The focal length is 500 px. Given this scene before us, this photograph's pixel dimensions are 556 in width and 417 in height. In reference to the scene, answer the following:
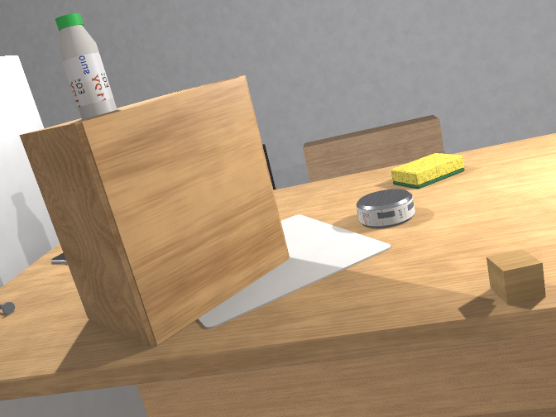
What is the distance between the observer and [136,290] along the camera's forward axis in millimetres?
554

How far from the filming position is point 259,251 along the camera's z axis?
0.685 m

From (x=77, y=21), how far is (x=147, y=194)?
0.740ft

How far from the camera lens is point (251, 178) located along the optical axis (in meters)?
0.669

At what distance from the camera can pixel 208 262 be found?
622 millimetres

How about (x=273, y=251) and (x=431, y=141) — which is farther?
(x=431, y=141)

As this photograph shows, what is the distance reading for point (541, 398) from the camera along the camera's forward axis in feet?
4.695

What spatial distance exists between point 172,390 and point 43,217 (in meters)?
0.994

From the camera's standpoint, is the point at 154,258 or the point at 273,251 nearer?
the point at 154,258

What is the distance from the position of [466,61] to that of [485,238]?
7.627ft

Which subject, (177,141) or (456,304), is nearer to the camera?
(456,304)

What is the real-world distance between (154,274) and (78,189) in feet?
0.421

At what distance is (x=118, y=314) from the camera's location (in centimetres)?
60.3

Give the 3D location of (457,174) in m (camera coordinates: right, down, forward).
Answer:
(0.323, -0.062, 0.936)

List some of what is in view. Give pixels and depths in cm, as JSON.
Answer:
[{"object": "can", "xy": [385, 208], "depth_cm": 75.3}, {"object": "sponge", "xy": [427, 170], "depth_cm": 90.5}, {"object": "block", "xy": [516, 276], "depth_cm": 49.6}, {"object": "bottle", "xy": [83, 68], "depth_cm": 58.3}]

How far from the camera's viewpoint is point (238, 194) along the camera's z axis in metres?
0.654

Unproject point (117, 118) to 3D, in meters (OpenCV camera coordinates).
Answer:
(-0.172, -0.096, 0.526)

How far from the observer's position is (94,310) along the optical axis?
65.6cm
